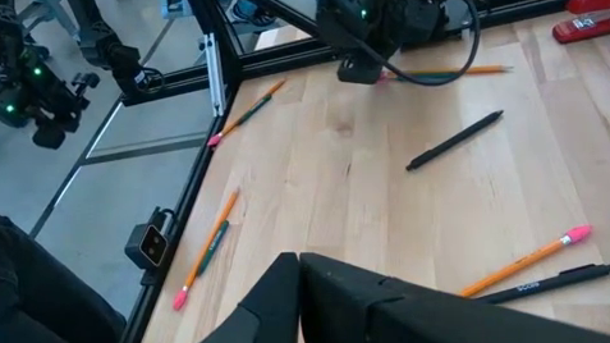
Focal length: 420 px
Q1. Tell me the sideways offset of the orange pencil at [576, 234] relative to the end effector. Answer in a sentence.
A1. My estimate is 11.3 inches right.

Q2. Please estimate how far the orange pencil at [576, 234] lies ahead of the gripper tips along its pointing axis. Tell me briefly.
A2. 10.1 inches more.

